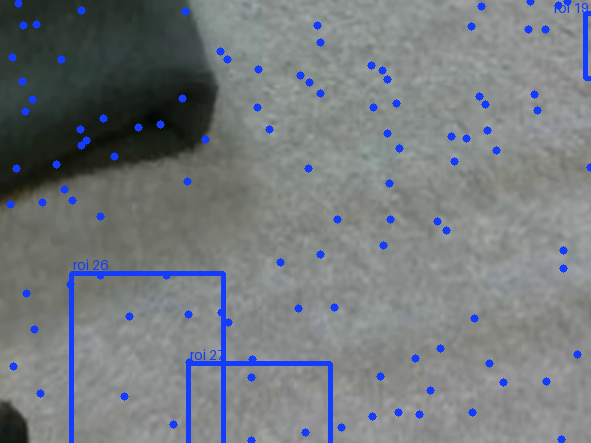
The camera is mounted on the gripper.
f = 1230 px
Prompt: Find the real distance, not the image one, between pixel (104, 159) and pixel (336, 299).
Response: about 3.4 inches

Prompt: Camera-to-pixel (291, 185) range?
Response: about 14.9 inches

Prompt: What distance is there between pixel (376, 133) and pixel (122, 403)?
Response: about 4.5 inches

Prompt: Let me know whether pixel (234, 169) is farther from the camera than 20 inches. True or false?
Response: false

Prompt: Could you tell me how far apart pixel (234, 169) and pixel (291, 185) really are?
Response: about 0.7 inches

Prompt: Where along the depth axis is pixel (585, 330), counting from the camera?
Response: about 13.9 inches

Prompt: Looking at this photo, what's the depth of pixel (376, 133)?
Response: about 15.2 inches

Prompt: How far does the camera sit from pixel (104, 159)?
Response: about 15.2 inches

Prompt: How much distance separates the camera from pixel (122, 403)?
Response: about 13.8 inches

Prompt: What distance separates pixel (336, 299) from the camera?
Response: about 14.2 inches

